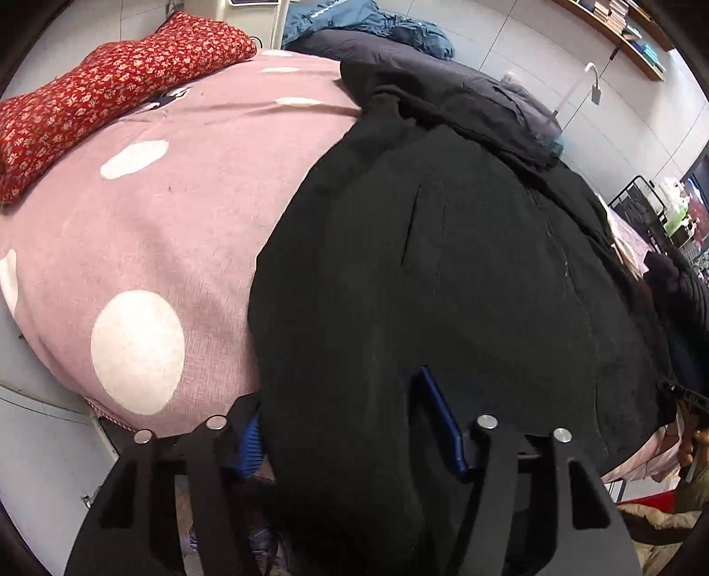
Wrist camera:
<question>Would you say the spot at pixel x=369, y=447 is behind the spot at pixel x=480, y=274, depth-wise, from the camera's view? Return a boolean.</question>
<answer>false</answer>
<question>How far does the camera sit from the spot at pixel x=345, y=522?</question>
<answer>approximately 6.7 cm</answer>
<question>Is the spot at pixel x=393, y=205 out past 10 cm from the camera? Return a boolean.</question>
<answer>true</answer>
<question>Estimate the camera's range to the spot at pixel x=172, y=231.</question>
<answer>approximately 13.9 cm</answer>
